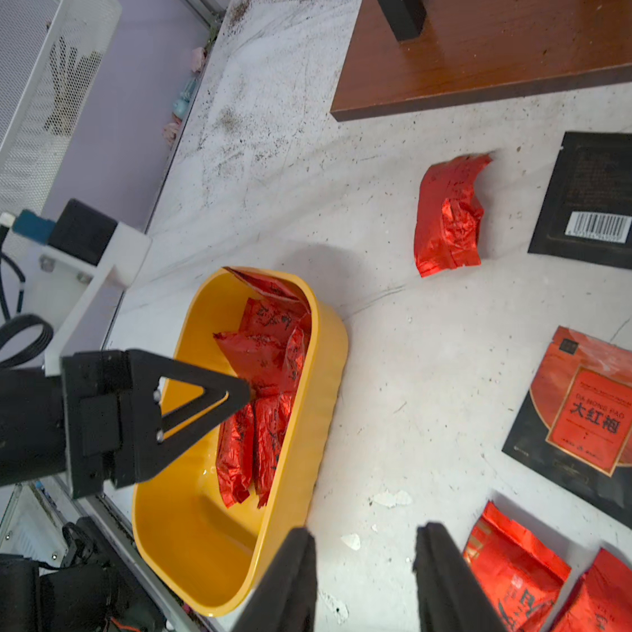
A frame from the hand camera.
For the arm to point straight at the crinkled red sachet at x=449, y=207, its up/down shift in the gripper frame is 3.9 centimeters up.
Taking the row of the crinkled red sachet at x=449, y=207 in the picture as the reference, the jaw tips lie below it.
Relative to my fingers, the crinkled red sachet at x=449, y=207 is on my right.
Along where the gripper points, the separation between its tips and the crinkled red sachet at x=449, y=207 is 22.6 centimeters.
